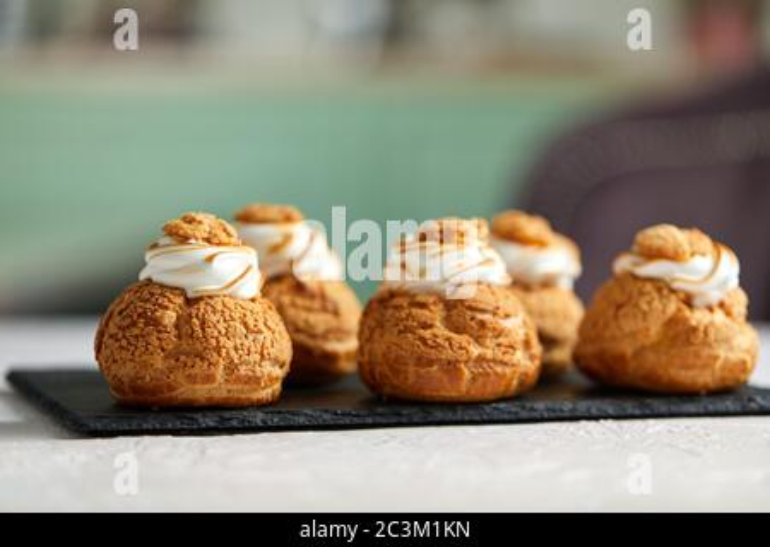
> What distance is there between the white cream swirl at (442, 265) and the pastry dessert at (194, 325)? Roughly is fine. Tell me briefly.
9 cm
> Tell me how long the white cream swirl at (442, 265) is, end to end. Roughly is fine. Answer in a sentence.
It's about 4 cm long.
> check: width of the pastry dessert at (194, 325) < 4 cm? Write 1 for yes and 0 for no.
0
